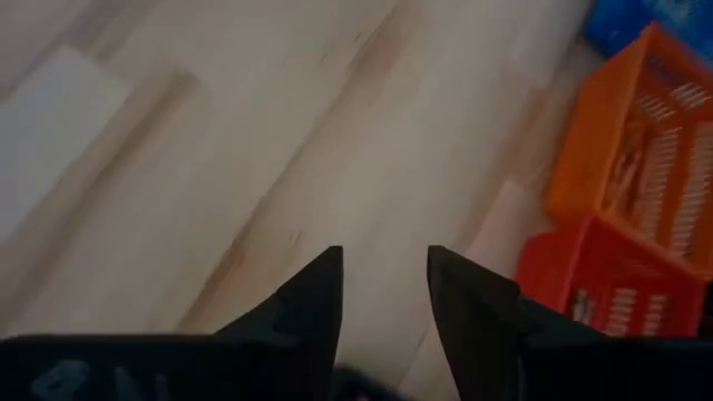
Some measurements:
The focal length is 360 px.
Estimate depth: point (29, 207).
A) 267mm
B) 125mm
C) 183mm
C
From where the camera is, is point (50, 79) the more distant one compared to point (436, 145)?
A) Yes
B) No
B
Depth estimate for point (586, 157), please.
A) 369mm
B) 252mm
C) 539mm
B
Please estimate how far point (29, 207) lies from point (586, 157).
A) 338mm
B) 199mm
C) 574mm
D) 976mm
A
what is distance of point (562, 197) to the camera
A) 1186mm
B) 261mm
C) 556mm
B
